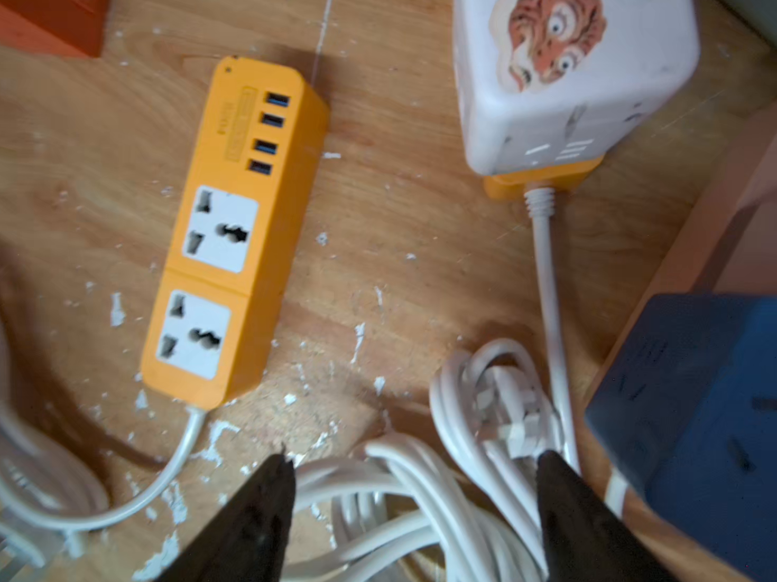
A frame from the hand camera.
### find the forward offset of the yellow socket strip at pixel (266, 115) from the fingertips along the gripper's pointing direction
12.3cm from the fingertips.

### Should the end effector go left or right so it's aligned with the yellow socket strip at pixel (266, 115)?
Left, judging by the image.

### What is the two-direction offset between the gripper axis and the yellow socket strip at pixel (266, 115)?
The gripper should go 7.3cm left and 7.4cm up.

